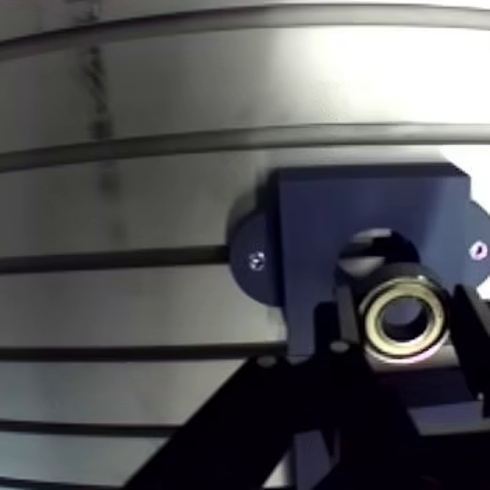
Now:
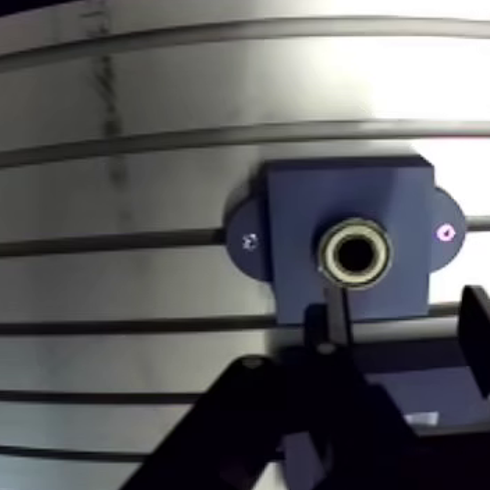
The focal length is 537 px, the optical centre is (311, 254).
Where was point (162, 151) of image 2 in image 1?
[158, 156]
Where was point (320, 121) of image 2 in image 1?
[339, 124]
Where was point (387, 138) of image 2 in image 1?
[415, 144]
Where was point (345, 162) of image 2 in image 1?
[369, 170]
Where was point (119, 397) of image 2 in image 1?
[111, 427]
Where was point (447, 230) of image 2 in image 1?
[479, 247]
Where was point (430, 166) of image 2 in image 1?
[464, 175]
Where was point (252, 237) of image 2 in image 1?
[260, 256]
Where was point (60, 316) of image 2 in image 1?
[46, 340]
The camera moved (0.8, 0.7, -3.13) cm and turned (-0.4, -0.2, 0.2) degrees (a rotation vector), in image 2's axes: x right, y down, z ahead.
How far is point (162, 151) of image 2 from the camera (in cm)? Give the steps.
Match in image 1: (158, 156)
Lens distortion: too large to triangulate
Depth ≈ 24.7 cm
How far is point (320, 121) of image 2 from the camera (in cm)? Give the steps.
Match in image 1: (339, 124)
Lens distortion: small
Corrected for the turn = (339, 124) rotated by (0.4, 0.2, -0.2) degrees = (340, 120)
Parallax in x = 340 - 320 = 20 px
Pixels from centre = 340 - 311 = 29 px
Depth = (focal length × move right - pixels from centre × move ahead) / parallax = (537 × 0.8 - 29 × (-3.13)) / 20 = (429.6 - (-90.77)) / 20 = 520.37 / 20 = 26.0 cm
